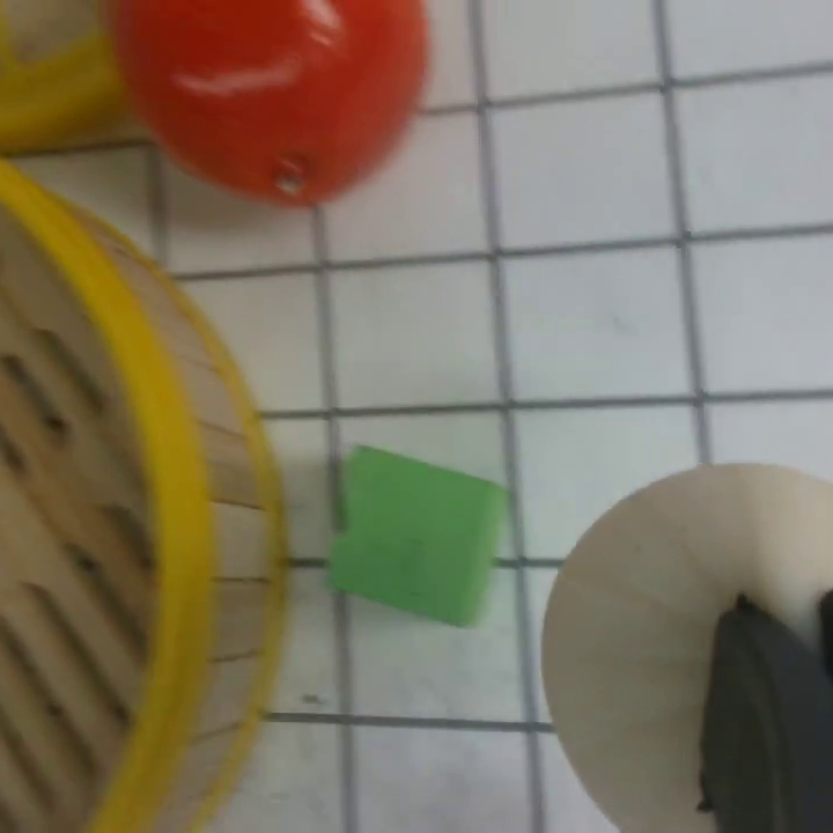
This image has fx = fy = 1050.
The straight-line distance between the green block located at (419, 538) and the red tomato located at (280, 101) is 10.3 cm.
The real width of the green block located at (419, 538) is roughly 3.6 cm.
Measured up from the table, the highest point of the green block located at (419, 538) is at 3.4 cm.
